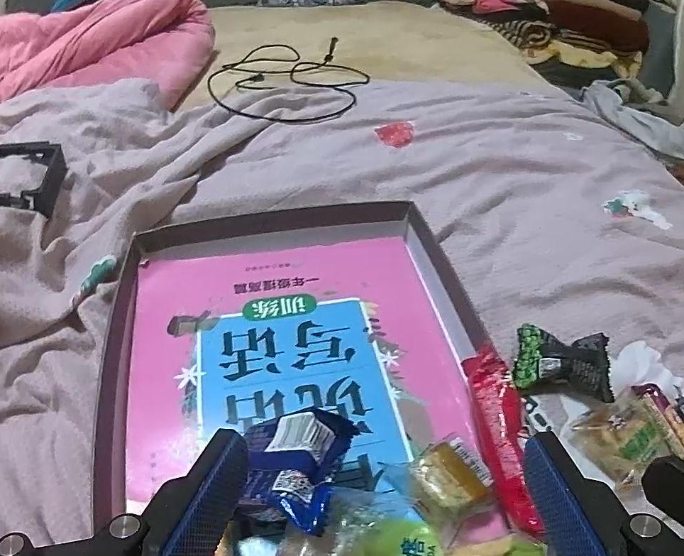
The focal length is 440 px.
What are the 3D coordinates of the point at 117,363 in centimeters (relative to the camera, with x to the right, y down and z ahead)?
(-14.1, 5.0, 24.4)

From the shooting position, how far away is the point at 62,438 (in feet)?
0.741

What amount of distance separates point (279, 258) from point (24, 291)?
209 millimetres

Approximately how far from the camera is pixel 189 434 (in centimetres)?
22.7

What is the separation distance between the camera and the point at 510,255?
34.8cm

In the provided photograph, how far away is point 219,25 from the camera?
119.3cm

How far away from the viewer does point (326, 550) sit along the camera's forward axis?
0.154 metres

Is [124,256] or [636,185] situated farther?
[636,185]

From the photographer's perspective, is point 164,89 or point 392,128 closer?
point 392,128

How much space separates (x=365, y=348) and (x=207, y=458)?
0.606 feet

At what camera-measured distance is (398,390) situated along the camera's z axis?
252 mm

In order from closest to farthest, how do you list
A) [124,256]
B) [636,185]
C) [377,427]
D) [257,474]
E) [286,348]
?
1. [257,474]
2. [377,427]
3. [286,348]
4. [124,256]
5. [636,185]

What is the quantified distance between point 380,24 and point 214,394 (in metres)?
1.238

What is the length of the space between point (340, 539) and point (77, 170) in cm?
41.8

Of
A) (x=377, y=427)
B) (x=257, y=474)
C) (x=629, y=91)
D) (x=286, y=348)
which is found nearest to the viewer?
(x=257, y=474)

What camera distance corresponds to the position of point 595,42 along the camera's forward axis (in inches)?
54.51

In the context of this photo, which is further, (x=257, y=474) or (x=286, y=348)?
(x=286, y=348)

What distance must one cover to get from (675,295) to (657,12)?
1.843 meters

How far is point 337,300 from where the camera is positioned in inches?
11.99

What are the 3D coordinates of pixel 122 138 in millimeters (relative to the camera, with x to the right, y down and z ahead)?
(-261, -167, 454)

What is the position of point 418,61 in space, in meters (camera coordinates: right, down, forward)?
(0.151, -0.464, 0.842)

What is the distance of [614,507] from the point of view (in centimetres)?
6.8

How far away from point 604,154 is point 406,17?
1064mm
